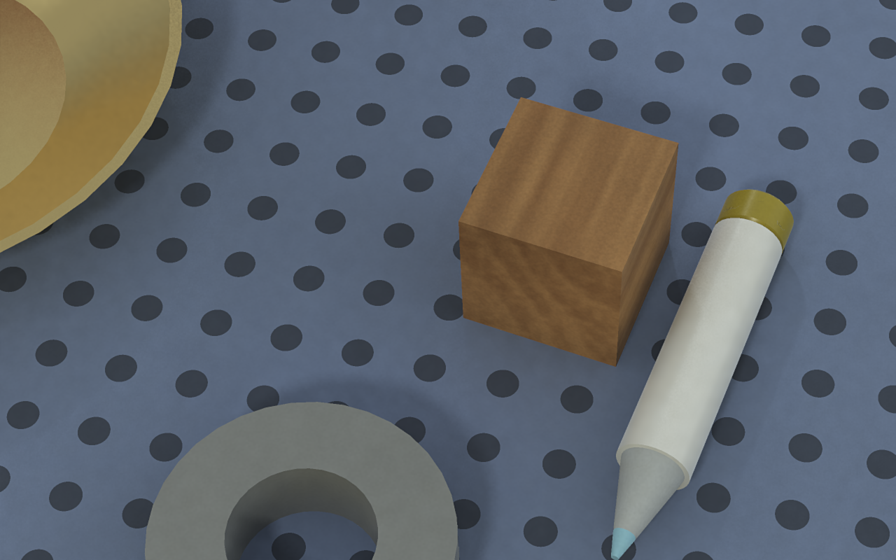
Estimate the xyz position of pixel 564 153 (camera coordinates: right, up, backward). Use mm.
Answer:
(26, 28, -445)

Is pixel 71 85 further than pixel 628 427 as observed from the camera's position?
Yes

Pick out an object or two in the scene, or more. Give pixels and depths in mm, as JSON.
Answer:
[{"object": "marker", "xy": [698, 359], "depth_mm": 437}]

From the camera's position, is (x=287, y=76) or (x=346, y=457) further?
(x=287, y=76)

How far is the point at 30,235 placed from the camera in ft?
1.489

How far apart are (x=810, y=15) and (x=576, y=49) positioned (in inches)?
2.43

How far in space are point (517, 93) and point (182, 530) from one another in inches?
6.01

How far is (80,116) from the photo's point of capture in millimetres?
495

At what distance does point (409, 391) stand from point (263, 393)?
0.034 m

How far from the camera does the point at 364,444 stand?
42.5cm

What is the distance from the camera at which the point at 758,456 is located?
442mm

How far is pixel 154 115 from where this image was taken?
1.552 ft

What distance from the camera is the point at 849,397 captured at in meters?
0.450

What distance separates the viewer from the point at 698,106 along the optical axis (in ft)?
1.641

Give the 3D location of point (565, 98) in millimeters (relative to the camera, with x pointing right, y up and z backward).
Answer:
(30, 46, -503)

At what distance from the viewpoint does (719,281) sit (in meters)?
0.449

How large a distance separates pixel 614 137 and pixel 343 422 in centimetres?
8.9

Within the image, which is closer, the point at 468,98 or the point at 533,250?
the point at 533,250
